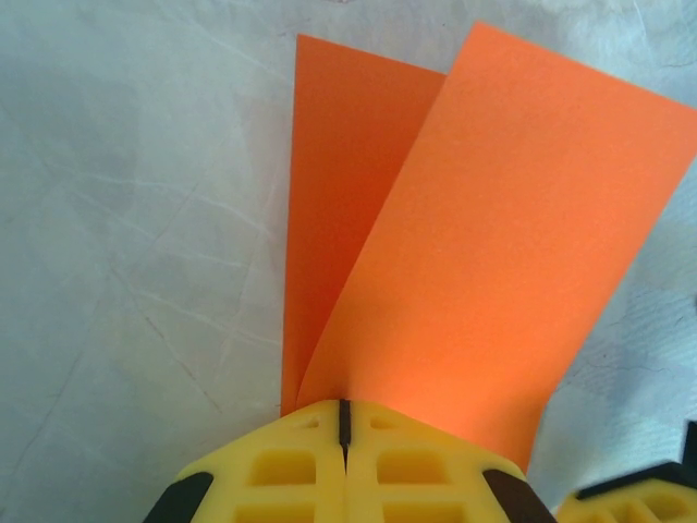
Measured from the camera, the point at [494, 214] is 10 cm away.
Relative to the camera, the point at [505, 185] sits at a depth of 10 cm.
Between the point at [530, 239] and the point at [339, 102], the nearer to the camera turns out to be the point at [339, 102].
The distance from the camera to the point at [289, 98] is 7 cm.
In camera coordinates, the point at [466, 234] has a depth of 10 cm.
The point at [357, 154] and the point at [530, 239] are 6 cm apart.
